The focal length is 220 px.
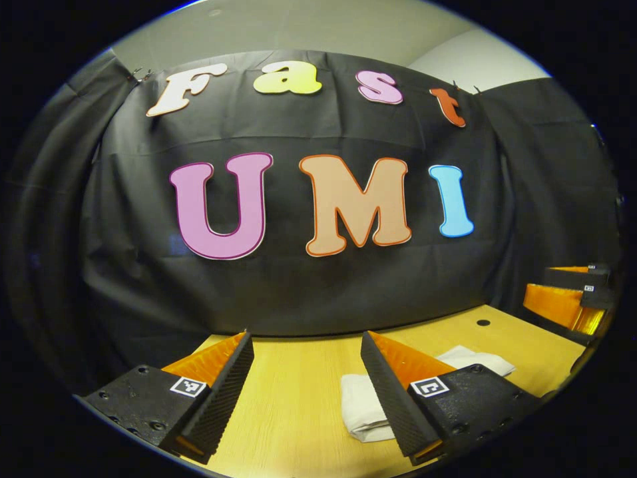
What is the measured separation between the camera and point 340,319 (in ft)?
2.151

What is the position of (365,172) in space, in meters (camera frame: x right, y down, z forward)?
(0.145, -0.230, 0.612)

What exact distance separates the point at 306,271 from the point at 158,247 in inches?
19.04

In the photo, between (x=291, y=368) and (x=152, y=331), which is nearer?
(x=291, y=368)

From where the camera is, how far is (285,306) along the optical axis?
2.075ft

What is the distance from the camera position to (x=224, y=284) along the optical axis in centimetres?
59.4

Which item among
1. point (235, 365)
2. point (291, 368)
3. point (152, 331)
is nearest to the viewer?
point (235, 365)

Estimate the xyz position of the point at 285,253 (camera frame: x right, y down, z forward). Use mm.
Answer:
(-95, 49, 611)

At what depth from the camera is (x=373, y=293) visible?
66.1 cm

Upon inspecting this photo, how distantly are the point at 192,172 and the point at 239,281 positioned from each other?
1.325 ft

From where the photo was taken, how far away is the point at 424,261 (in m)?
0.660

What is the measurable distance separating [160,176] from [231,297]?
0.494 meters

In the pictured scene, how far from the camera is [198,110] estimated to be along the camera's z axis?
49.5 cm

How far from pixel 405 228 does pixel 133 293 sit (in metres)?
0.967

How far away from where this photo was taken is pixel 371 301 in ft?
2.169

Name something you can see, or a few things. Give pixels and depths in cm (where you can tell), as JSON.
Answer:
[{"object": "black cloth wall", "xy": [297, 286], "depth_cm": 63.1}, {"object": "wooden table", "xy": [289, 398], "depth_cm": 31.2}, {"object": "folded trousers", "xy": [363, 413]}]

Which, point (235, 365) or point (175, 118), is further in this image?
point (175, 118)

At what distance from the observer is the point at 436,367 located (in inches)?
3.48
